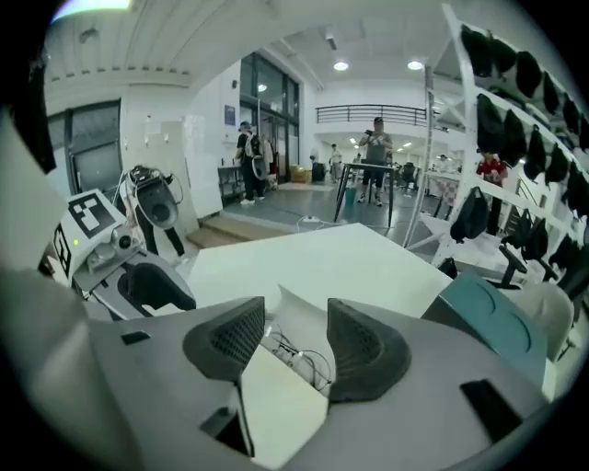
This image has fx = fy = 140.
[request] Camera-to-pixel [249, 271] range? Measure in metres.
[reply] approx. 0.32 meters
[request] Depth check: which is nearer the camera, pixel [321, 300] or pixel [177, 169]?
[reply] pixel [321, 300]
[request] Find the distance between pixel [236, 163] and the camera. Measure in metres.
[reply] approx. 2.99 meters
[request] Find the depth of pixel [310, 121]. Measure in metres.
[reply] approx. 4.50 meters
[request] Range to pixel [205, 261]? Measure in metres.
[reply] approx. 0.34 meters
